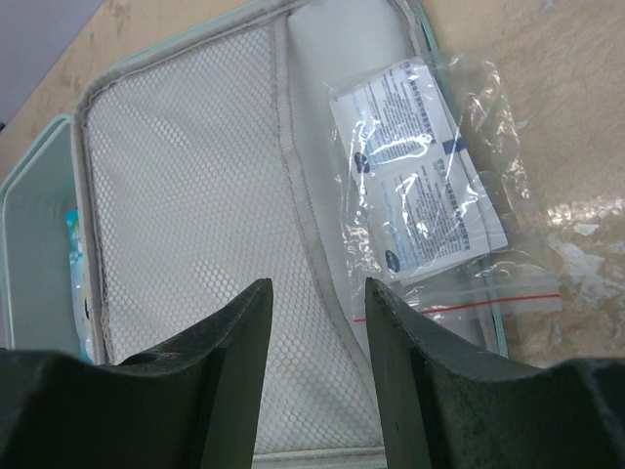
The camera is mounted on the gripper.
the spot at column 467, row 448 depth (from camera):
2.2 in
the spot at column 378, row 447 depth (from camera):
7.1 in
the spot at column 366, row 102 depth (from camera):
7.1 in
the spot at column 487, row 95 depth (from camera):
7.0 in
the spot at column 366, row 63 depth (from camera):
7.7 in
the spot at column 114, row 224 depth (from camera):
9.1 in
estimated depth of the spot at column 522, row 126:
6.7 in
